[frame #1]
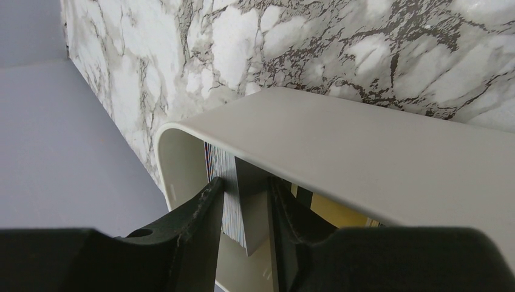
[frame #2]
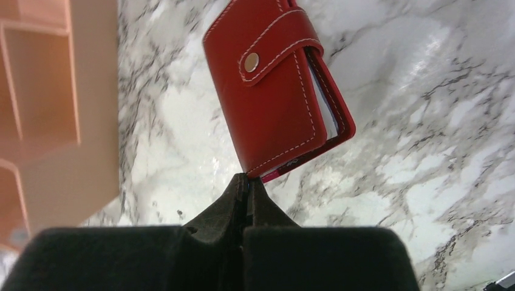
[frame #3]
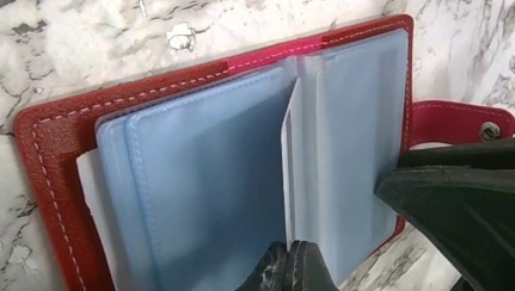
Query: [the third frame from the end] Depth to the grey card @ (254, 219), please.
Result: 0.144 metres
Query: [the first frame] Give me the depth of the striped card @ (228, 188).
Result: 0.135 metres
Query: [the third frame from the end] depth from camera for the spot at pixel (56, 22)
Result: 0.386 metres
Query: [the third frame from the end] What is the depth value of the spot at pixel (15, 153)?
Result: 0.354 metres
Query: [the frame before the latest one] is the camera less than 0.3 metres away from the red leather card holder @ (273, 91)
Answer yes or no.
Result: Yes
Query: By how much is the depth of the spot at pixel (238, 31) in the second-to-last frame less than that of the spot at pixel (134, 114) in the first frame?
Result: 0.187 metres
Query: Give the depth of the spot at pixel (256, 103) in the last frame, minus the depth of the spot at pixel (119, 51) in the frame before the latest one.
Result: -0.054 metres
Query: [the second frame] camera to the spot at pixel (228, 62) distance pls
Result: 0.149 metres
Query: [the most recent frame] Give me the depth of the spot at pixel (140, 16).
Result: 0.134 metres
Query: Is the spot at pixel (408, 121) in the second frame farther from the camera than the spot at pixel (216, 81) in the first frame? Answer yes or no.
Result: No
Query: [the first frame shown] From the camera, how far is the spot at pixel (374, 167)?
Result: 0.083 metres
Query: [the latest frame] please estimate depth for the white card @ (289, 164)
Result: 0.170 metres
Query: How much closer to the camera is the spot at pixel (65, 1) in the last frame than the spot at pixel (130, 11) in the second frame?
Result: 0.077 metres
